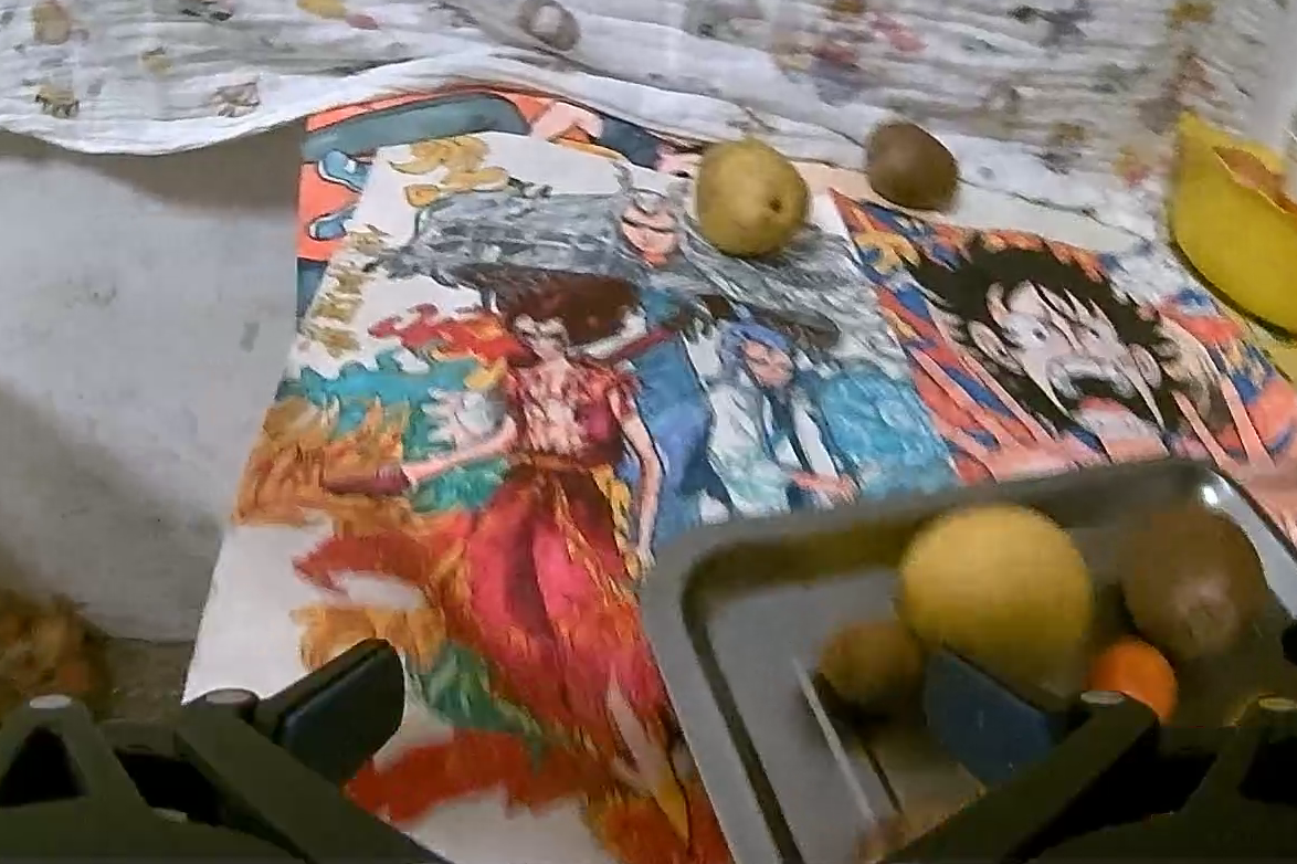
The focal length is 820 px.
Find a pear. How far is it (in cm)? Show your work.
Pixel: (752, 199)
Edge pixels: (695, 198), (809, 198)
Size in pixels = 809 - 695 = 114 px
Physical size ≈ 5.5 cm
Distance = focal length × physical size / size in pixels = 820 × 5.5 / 114 = 39.6 cm
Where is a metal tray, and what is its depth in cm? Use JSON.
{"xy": [740, 602], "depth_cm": 25.0}
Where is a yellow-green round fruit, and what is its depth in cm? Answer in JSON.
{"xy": [998, 588], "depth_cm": 21.2}
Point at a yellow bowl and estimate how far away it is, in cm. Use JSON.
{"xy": [1293, 269], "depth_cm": 45.2}
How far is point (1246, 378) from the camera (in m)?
0.396
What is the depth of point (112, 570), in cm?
71.2
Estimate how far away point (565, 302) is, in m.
0.333
